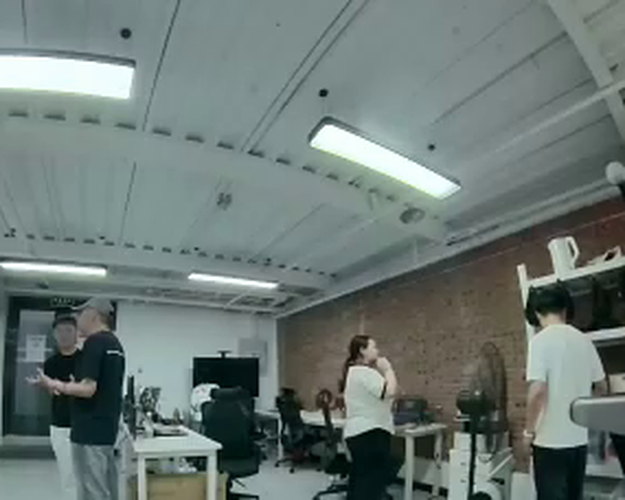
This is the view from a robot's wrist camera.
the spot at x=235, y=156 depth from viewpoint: 2.55m.
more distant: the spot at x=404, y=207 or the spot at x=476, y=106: The spot at x=404, y=207.
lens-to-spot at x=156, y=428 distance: 2.40m.
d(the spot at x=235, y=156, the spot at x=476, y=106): 1.73m.
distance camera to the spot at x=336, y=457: 2.92m.
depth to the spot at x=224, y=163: 2.48m.
